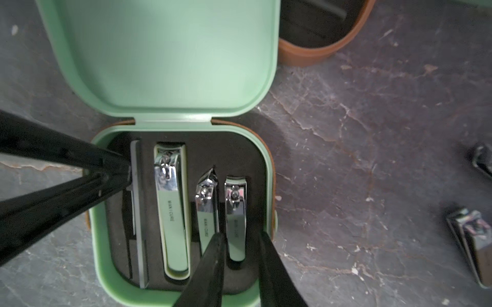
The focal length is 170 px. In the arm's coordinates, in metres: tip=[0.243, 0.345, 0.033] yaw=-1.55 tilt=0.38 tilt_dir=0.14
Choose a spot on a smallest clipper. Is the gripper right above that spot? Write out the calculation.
Smallest clipper: pixel (234, 202)
Where the gripper would land: (244, 236)
Offset right in the picture ~ -0.006 m
Offset up in the picture ~ 0.020 m
Picture right, in the arm's axes = (cos(yaw), sin(yaw)) = (cos(-1.55), sin(-1.55)) = (0.021, -1.000)
Picture up, in the arm's axes = (-sin(yaw), cos(yaw)) = (1.000, 0.021)
Move = offset right * picture right + offset up * picture up = -0.006 * (0.021, -1.000) + 0.020 * (1.000, 0.021) = (0.020, 0.006) m
New position = tip + move = (0.243, 0.345) + (0.020, 0.006) = (0.263, 0.351) m
Distance to move = sqrt(0.020**2 + 0.006**2) = 0.021 m
Lined up (within 0.02 m)? 0.021 >= 0.02, so no
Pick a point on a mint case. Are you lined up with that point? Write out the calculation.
Mint case: pixel (97, 239)
Where the gripper would land: (244, 236)
Offset right in the picture ~ -0.094 m
Offset up in the picture ~ -0.005 m
Picture right, in the arm's axes = (cos(yaw), sin(yaw)) = (cos(-1.55), sin(-1.55)) = (0.021, -1.000)
Picture up, in the arm's axes = (-sin(yaw), cos(yaw)) = (1.000, 0.021)
Move = offset right * picture right + offset up * picture up = -0.094 * (0.021, -1.000) + (-0.005) * (1.000, 0.021) = (-0.007, 0.094) m
New position = tip + move = (0.243, 0.345) + (-0.007, 0.094) = (0.236, 0.439) m
Distance to move = sqrt((-0.007)**2 + 0.094**2) = 0.094 m
Lined up (within 0.02 m)? 0.094 >= 0.02, so no
